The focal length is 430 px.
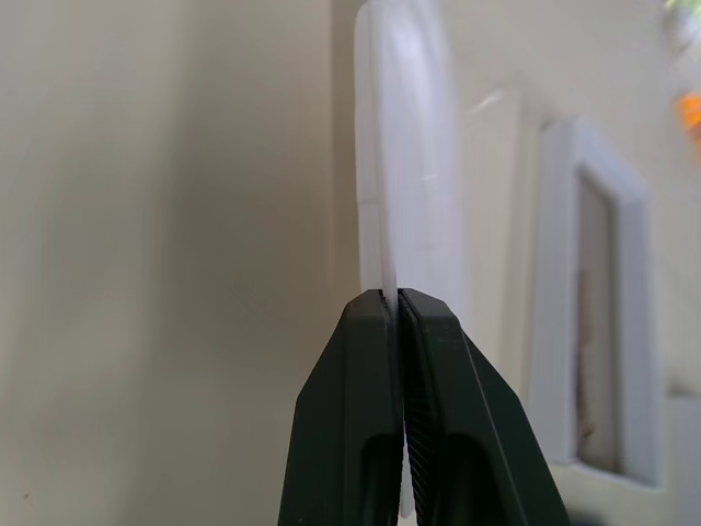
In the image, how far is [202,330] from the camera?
102 millimetres

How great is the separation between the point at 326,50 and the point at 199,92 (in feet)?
0.144

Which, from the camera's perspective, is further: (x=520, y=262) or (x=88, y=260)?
(x=520, y=262)

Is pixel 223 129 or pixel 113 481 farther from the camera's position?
pixel 223 129

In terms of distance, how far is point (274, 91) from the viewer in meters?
0.125

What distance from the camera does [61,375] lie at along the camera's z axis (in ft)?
0.282

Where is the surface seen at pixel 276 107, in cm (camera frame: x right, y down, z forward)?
(-2.1, -4.5, 12.4)

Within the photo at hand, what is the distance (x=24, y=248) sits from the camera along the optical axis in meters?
0.086

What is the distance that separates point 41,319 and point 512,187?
190mm

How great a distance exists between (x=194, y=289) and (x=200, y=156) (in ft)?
0.114

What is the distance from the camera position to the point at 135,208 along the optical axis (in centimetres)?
9.9

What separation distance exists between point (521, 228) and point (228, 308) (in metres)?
0.155

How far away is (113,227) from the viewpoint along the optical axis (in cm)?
9.6

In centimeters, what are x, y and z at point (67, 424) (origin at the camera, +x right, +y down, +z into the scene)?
(-5.7, 3.2, 8.5)

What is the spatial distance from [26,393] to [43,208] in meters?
0.037

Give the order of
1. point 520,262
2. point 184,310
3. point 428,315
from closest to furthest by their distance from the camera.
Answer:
point 428,315, point 184,310, point 520,262

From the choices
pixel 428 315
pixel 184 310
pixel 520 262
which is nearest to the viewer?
pixel 428 315

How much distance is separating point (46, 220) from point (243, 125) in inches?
2.11

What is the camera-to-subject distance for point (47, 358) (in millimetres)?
85

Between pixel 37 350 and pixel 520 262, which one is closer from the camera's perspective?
pixel 37 350

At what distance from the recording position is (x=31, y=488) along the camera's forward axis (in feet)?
0.264

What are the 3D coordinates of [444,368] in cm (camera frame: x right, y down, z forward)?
(1.4, 1.6, 6.6)

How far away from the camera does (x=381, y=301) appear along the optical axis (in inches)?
3.45
